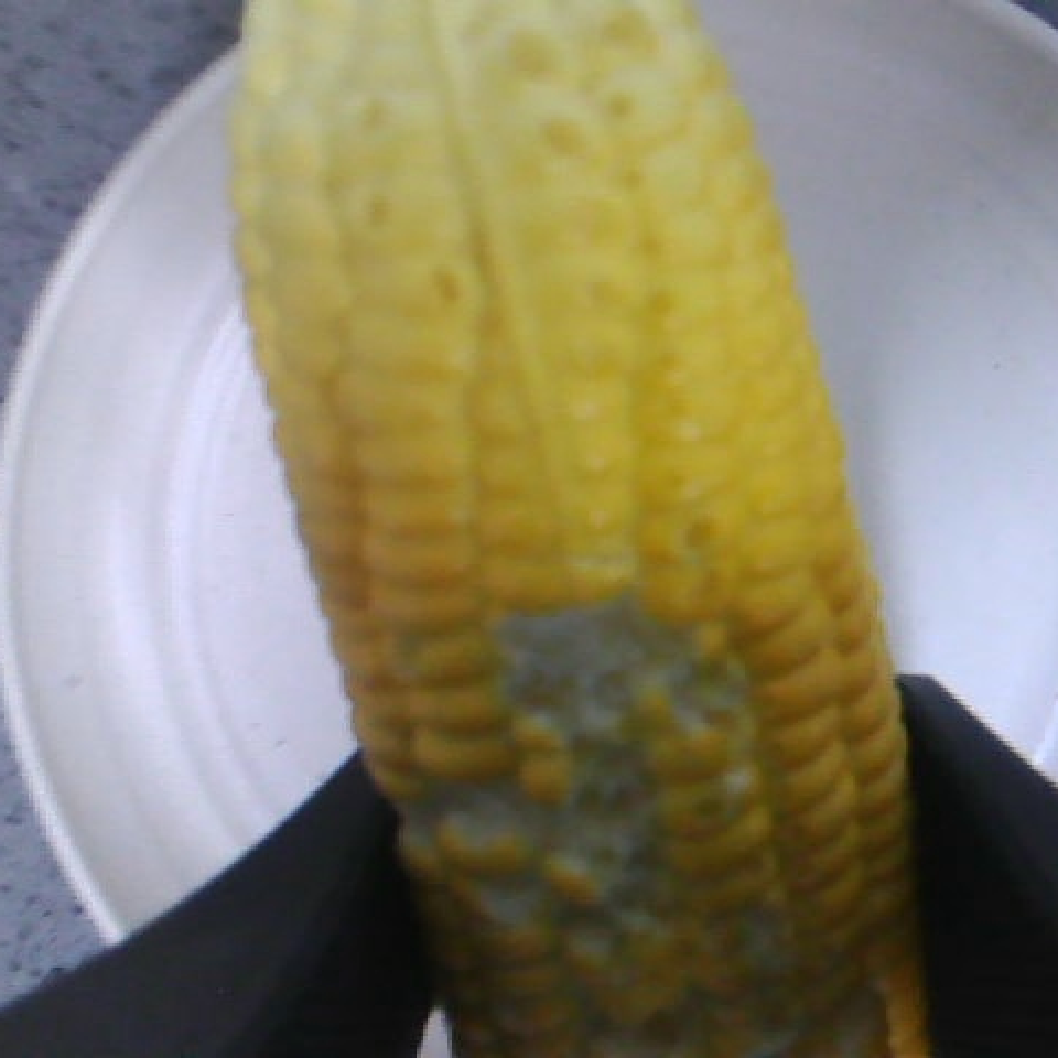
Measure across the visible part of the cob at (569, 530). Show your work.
Physical size ≈ 4.3 cm
Edges: (319, 591), (842, 464)
Size in the image = sqrt((842 - 319)^2 + (591 - 464)^2) = 538 px
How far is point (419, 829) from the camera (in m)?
0.09
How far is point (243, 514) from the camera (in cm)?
18.6
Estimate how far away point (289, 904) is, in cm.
7.7
